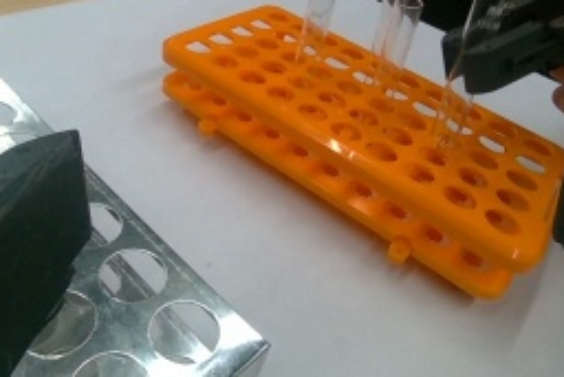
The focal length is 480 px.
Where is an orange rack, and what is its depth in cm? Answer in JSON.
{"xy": [457, 203], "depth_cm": 24.5}
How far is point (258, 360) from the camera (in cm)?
13.3
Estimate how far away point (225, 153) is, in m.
0.306
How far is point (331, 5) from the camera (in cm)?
27.0
